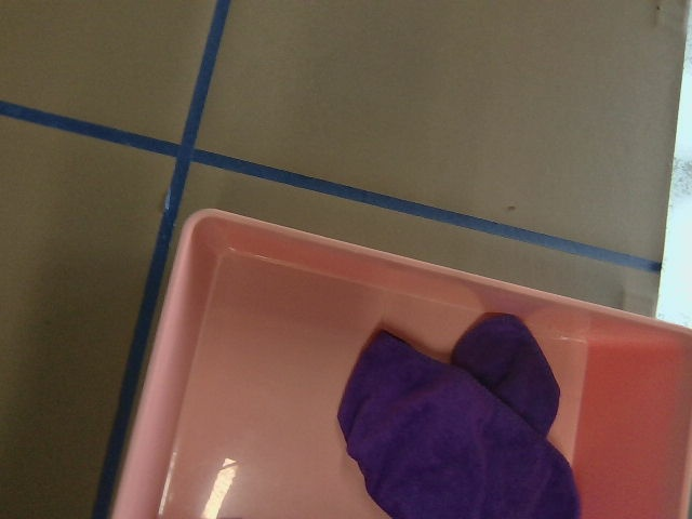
Judging by eye, pixel <454, 57> is 41.6 cm from the camera.
Of pixel <57, 174> and pixel <203, 235>, the camera is closer to pixel <203, 235>.
Looking through the camera, pixel <467, 467> is about 35.0 cm away.
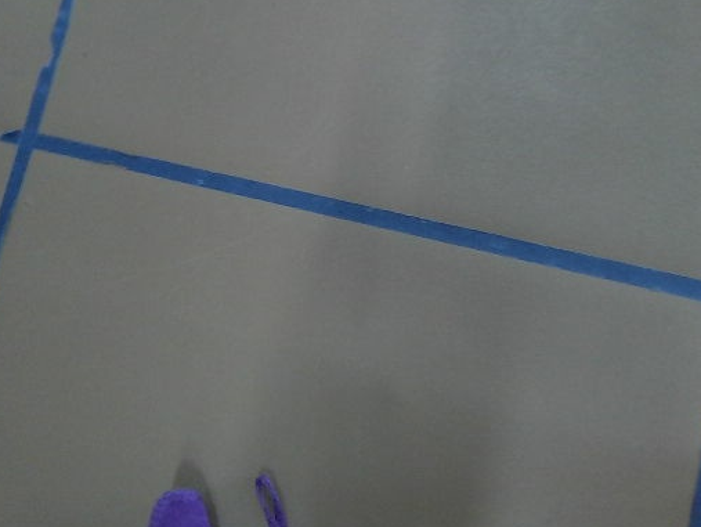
Judging by eye, pixel <458, 343> is 32.8 cm from the camera.
Looking through the camera, pixel <595, 93> is about 33.0 cm away.
